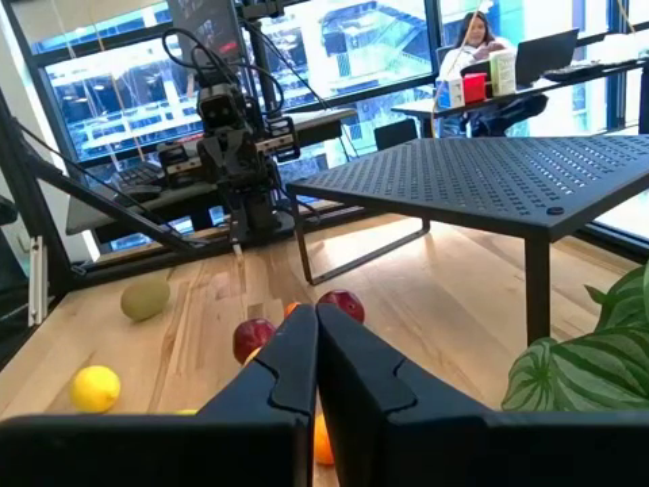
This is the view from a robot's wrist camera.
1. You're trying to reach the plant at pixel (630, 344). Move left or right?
right
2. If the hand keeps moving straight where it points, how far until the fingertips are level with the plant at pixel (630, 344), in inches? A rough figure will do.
roughly 3 inches
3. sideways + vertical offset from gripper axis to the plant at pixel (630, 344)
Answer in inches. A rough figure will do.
right 6 inches, down 2 inches
